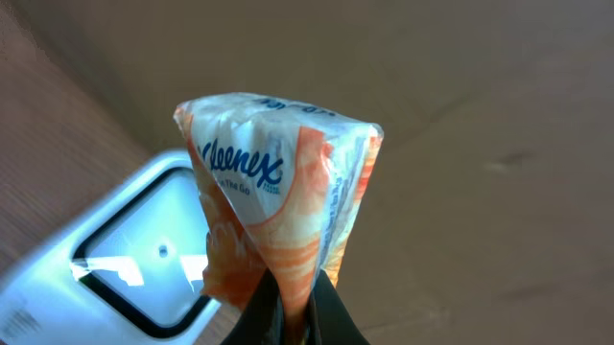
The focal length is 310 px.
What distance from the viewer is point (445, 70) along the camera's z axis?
164 mm

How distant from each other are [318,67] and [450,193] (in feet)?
0.377

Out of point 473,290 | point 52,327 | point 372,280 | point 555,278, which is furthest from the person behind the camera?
point 372,280

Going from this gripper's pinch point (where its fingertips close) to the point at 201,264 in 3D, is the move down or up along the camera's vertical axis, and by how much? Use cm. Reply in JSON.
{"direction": "down", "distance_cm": 1.9}

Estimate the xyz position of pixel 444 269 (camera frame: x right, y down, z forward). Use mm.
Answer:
(104, 73, 229)

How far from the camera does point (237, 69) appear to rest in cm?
21.7

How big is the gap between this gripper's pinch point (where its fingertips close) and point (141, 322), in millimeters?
113

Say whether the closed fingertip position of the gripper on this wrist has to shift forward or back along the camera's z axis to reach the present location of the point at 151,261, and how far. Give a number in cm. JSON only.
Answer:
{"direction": "forward", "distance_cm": 7.2}

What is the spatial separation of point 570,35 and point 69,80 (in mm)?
341

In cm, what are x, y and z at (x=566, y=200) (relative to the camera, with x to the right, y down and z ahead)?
(14.6, 1.7, 17.2)

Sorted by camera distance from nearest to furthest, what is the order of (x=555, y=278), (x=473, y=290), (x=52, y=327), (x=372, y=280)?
(x=52, y=327) < (x=555, y=278) < (x=473, y=290) < (x=372, y=280)

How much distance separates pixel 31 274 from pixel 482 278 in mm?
266

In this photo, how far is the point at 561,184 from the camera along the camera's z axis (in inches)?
6.64

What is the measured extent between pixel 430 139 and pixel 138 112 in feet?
0.816

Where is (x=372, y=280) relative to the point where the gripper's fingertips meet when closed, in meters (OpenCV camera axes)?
(0.058, 0.058, 0.169)

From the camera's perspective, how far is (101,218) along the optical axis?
0.527 feet

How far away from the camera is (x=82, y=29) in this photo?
10.35 inches

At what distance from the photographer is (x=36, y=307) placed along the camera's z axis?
0.477 ft

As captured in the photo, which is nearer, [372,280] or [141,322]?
[141,322]

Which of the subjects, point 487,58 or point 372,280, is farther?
point 372,280

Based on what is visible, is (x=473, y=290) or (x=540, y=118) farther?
(x=473, y=290)

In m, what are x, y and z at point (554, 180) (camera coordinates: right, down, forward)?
(0.137, 0.005, 0.169)

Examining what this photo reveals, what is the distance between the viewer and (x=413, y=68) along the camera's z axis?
0.170 meters

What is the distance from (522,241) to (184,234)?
0.679 feet

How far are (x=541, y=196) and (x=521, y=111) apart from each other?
0.176 feet

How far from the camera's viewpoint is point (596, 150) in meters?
0.155

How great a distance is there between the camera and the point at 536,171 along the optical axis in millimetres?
170
